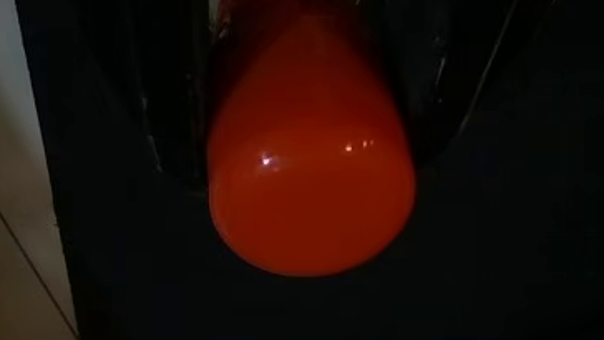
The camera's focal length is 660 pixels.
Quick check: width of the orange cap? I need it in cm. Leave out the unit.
2.2

